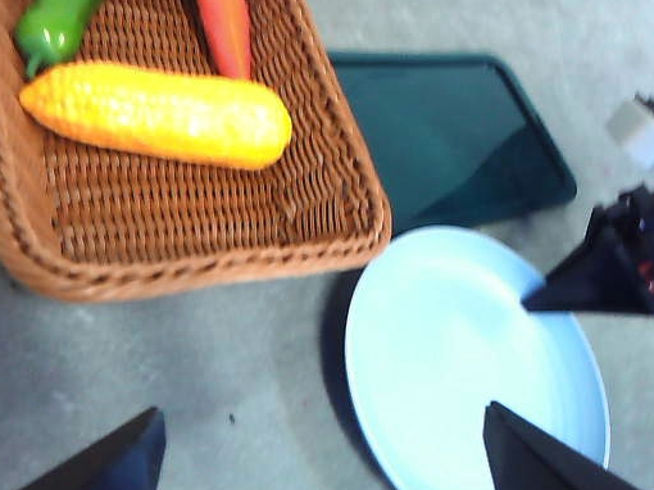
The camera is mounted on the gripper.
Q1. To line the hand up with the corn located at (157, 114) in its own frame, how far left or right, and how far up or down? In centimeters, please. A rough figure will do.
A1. Left: 9 centimeters, up: 5 centimeters

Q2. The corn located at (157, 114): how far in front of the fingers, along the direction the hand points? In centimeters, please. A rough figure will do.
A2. Roughly 21 centimeters

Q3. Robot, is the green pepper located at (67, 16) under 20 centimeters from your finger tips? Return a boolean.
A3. False

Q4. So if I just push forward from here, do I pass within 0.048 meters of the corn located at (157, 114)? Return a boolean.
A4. False

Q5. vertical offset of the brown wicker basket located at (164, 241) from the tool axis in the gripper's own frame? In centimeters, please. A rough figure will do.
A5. Down: 2 centimeters

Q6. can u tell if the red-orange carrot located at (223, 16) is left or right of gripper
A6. Left

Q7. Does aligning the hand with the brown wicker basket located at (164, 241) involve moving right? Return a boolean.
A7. False

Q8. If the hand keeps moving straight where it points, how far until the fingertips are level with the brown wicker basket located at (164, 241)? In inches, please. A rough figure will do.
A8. Roughly 8 inches

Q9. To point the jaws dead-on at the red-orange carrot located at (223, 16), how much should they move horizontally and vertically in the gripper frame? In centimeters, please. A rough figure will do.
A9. Left: 7 centimeters, up: 10 centimeters

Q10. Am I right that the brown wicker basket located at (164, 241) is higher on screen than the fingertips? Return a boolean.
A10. True

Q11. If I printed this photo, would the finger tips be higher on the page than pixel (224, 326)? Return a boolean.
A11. False

